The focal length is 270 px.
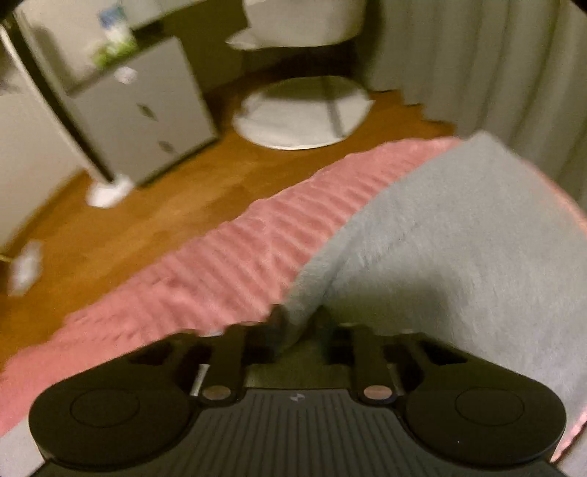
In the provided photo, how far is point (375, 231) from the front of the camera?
17.3 centimetres

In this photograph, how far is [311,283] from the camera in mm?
151

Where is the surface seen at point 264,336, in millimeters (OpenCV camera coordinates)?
(-12, 31, 92)

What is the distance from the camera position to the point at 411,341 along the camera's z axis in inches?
3.07

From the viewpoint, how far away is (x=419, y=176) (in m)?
0.20

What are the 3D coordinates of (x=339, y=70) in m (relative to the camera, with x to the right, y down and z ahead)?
(0.203, -0.887, 1.124)

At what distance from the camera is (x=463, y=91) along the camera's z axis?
0.69 meters

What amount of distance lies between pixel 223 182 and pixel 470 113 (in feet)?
3.05

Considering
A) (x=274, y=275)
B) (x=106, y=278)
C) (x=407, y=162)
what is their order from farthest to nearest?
(x=106, y=278), (x=407, y=162), (x=274, y=275)

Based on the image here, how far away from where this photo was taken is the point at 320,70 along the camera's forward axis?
1.16 m

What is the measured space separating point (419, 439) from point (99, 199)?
1.38m

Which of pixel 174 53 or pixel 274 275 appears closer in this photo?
pixel 274 275

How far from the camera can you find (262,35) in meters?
0.63

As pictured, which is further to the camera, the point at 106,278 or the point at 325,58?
the point at 325,58

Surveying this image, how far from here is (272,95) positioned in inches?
44.46

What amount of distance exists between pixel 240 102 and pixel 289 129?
36.9cm

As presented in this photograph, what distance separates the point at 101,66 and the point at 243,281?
1.05m

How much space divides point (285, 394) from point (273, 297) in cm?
13.2

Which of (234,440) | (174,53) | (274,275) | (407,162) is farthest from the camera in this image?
(174,53)

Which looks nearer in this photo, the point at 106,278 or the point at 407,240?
the point at 407,240

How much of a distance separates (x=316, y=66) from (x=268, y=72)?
25.1cm

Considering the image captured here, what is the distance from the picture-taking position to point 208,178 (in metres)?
0.96

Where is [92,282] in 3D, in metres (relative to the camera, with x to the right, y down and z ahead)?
(-0.771, 0.123, 0.797)
